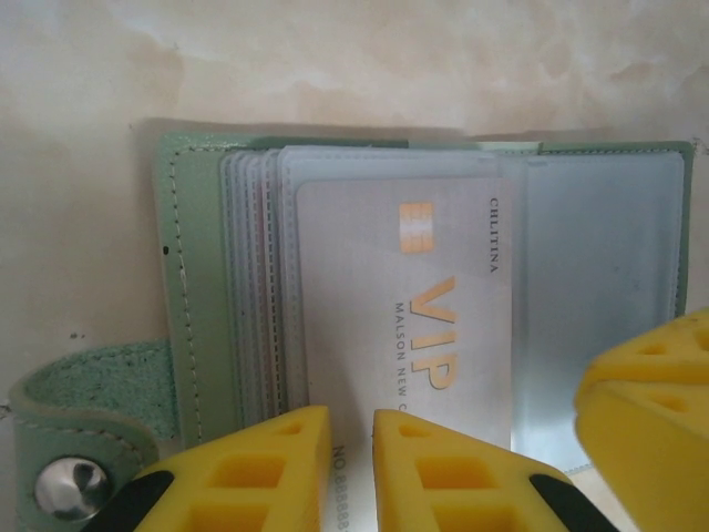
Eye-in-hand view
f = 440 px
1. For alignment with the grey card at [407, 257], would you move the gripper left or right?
right
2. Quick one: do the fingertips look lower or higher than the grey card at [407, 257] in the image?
lower
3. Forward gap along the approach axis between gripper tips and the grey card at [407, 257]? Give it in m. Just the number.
0.019
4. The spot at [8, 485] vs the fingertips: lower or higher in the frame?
lower
